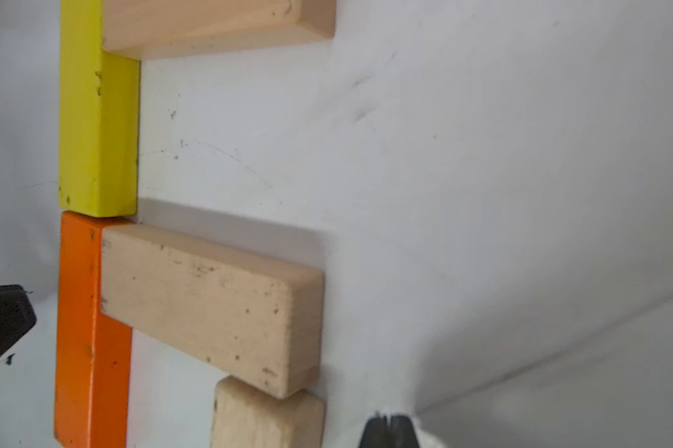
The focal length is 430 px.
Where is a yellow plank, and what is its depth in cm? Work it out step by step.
Position in the image: (97, 153)
Opposite edges: (60, 78), (139, 78)
Size in the image = 139 - 60 = 79 px
Actual size ≈ 2.9 cm
Depth = focal length · actual size / size in the image = 430 · 2.9 / 79 = 15.8 cm
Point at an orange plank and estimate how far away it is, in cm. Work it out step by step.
Position in the image: (92, 338)
Opposite edges: (57, 339), (130, 341)
Size in the image = √((130 - 57)² + (341 - 339)²) = 73 px
Actual size ≈ 2.8 cm
Depth = focal length · actual size / size in the image = 430 · 2.8 / 73 = 16.5 cm
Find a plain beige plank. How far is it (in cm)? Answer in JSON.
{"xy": [266, 438], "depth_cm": 10.9}
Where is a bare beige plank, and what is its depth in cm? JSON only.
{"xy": [228, 303], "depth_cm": 11.5}
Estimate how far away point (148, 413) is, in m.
0.16
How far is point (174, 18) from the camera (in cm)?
12.3
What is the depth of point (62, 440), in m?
0.17
